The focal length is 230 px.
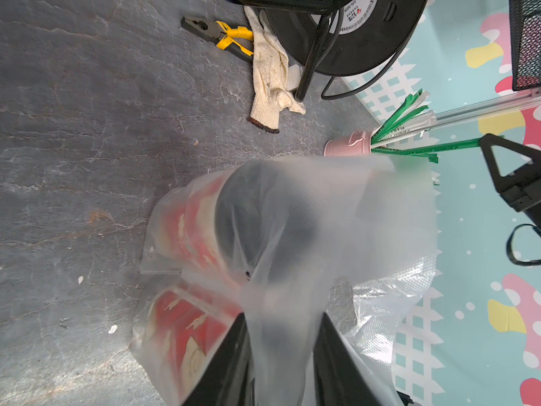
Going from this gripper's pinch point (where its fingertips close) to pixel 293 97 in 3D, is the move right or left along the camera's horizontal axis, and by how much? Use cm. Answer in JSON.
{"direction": "right", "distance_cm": 4.3}

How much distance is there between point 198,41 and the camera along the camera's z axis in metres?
0.326

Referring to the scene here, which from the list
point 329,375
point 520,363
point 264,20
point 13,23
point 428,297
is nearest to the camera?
point 329,375

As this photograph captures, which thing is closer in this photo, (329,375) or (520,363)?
(329,375)

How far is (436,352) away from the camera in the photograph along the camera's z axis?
0.655 m

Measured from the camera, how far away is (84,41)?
0.240 m

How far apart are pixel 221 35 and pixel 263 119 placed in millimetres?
128

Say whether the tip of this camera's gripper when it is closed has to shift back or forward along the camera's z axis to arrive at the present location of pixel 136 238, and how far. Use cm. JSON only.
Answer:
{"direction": "forward", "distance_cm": 16.9}

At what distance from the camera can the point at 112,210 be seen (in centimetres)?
25.1

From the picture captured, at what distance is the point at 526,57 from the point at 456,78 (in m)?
0.266

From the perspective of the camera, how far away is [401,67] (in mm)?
605

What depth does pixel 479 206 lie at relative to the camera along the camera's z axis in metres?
0.643

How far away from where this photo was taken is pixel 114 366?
247 millimetres

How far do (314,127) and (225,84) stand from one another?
0.773ft

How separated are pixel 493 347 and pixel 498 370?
0.155 ft

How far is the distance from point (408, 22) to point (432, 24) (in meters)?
0.296

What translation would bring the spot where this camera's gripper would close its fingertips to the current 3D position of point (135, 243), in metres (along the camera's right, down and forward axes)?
(-0.157, -0.006, 0.169)

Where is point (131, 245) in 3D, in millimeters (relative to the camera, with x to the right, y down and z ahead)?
(-155, 44, 262)

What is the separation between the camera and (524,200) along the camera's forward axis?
270 millimetres

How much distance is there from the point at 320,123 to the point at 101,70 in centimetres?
41.7

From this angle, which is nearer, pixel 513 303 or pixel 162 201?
pixel 162 201

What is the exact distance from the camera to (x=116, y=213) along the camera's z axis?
0.831ft

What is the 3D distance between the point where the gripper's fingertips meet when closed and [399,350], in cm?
85.2

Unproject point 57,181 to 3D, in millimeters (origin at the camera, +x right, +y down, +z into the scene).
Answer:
(-201, -19, 223)

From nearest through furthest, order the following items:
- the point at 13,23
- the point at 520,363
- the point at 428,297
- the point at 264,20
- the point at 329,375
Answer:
the point at 329,375 → the point at 13,23 → the point at 264,20 → the point at 520,363 → the point at 428,297

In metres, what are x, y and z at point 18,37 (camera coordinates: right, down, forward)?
(-0.224, -0.138, 0.209)

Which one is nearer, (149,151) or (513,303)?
(149,151)
